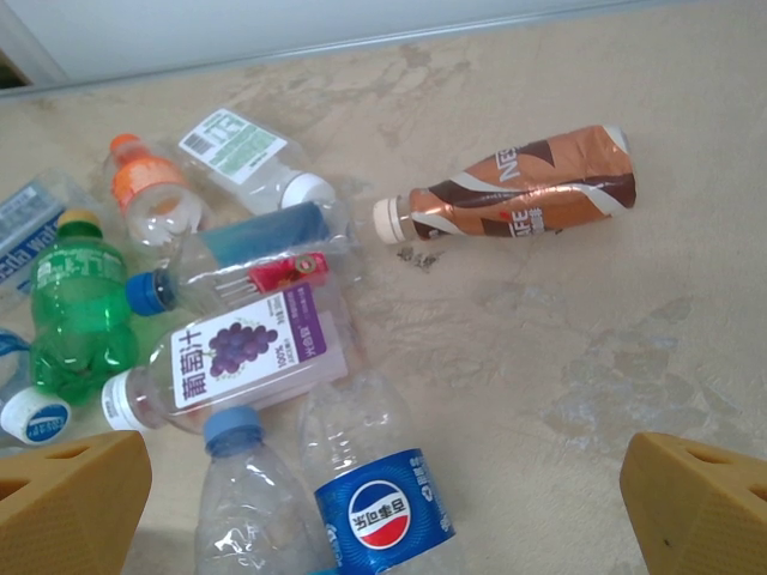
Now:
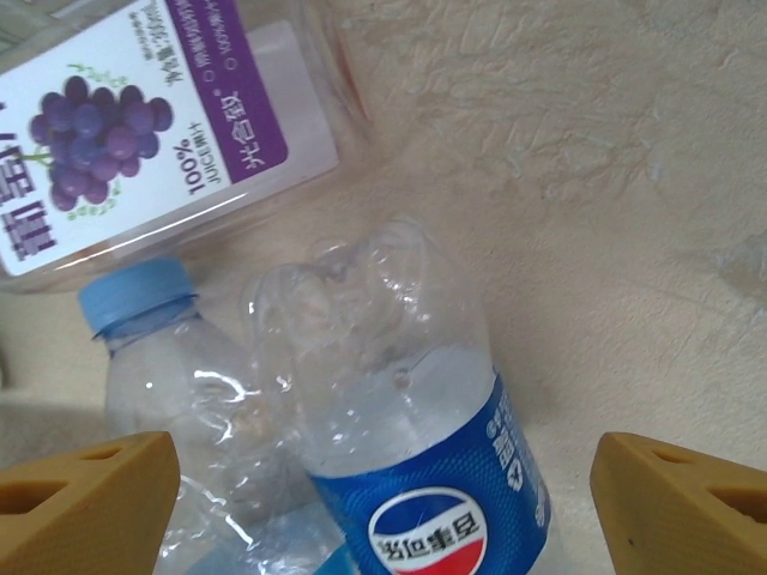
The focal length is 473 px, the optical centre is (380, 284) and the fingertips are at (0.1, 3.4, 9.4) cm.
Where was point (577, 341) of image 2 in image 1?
[476, 464]
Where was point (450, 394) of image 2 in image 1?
[392, 438]
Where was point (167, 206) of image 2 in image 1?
[266, 373]
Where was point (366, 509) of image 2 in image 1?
[348, 496]
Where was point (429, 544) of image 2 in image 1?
[379, 514]
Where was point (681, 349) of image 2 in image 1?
[533, 464]
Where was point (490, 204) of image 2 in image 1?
[424, 390]
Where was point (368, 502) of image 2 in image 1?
[349, 491]
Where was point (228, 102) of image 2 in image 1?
[303, 330]
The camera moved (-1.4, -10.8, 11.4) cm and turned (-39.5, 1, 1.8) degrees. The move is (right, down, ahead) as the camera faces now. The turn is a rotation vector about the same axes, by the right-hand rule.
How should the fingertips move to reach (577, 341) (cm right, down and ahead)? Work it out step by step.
Same point in image 1: (476, 464)
Lens distortion: small
With the camera's turn undone = (476, 464) rotated by (39.5, -1, -1.8) degrees = (466, 121)
Parallax in y = 121 - 341 = -220 px
Pixels from centre = 121 - 284 = -163 px
Depth = (focal length * move down - pixels from centre * move ahead) / parallax = (473 * (-10.8) - (-163) * 11.4) / (-220) = (-5108.4 - (-1858.2)) / (-220) = -3250.2 / (-220) = 14.8 cm
Right of the camera = (x - centre x) * depth / focal length = (577 - 380) * 14.8 / 473 = 6.2 cm
Down from the camera = (y - centre y) * depth / focal length = (341 - 284) * 14.8 / 473 = 1.8 cm
Offset = (right, down, depth) - fingertips = (6.2, 1.8, 14.8) - (0.1, 3.4, 9.4) = (6.1, -1.6, 5.4) cm
Between the fingers? no
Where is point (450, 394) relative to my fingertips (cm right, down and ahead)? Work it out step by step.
Same point in image 1: (392, 438)
Lens distortion: small
With the camera's turn undone = (392, 438) rotated by (39.5, -1, -1.8) degrees = (383, 98)
Parallax in y = 98 - 394 = -296 px
Pixels from centre = 98 - 284 = -186 px
Depth = (focal length * move down - pixels from centre * move ahead) / parallax = (473 * (-10.8) - (-186) * 11.4) / (-296) = (-5108.4 - (-2120.4)) / (-296) = -2988 / (-296) = 10.1 cm
Right of the camera = (x - centre x) * depth / focal length = (450 - 380) * 10.1 / 473 = 1.5 cm
Down from the camera = (y - centre y) * depth / focal length = (394 - 284) * 10.1 / 473 = 2.3 cm
Offset = (right, down, depth) - fingertips = (1.5, 2.3, 10.1) - (0.1, 3.4, 9.4) = (1.4, -1.1, 0.7) cm
Between the fingers? maybe
